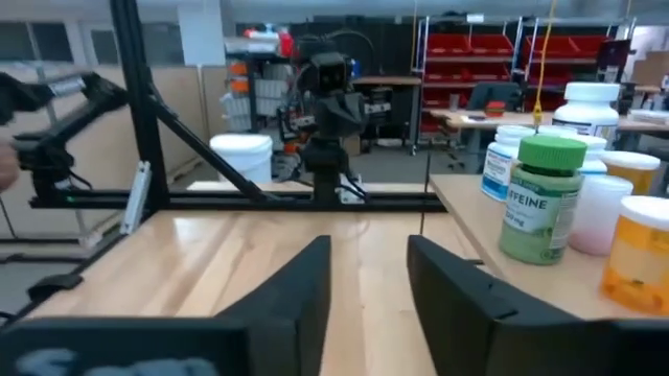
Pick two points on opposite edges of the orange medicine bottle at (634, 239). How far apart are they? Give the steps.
True size: about 7.2 cm
Endpoints: (634, 196), (634, 308)
Size in pixels = 308 - 196 = 112 px
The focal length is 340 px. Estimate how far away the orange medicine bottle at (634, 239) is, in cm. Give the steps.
Distance = focal length * true size / size in pixels = 340 * 7.2 / 112 = 21.9 cm
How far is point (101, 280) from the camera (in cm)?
48.3
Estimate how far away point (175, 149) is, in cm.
312.1
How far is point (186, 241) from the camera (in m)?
0.591
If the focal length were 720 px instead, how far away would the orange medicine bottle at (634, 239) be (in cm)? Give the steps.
Distance = focal length * true size / size in pixels = 720 * 7.2 / 112 = 46.3 cm
